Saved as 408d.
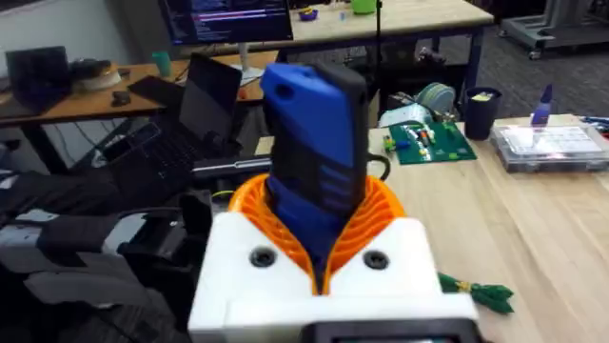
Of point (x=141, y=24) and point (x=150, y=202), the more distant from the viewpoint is point (x=141, y=24).
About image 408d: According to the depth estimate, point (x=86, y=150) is 271.4 centimeters from the camera.
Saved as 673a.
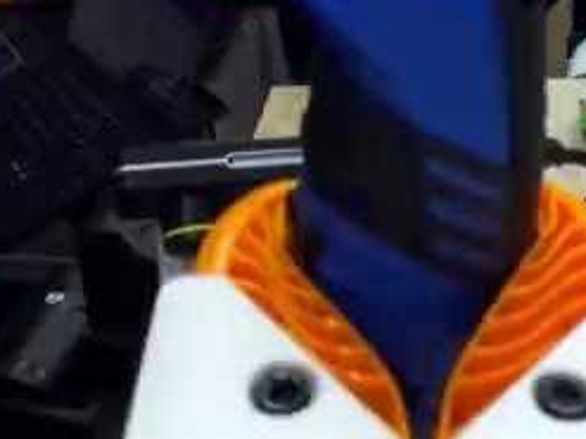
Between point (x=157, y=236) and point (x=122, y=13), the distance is 70.3 centimeters.
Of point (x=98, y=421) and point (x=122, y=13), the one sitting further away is point (x=122, y=13).
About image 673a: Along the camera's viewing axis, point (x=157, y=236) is 29.4 centimeters out.
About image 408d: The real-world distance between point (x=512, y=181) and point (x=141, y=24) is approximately 358.7 centimeters.
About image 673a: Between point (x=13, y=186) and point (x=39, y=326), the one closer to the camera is point (x=39, y=326).
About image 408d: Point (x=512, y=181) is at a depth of 69.1 centimeters.
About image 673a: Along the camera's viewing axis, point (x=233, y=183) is 28.0 centimeters out.
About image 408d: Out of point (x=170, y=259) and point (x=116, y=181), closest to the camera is point (x=170, y=259).
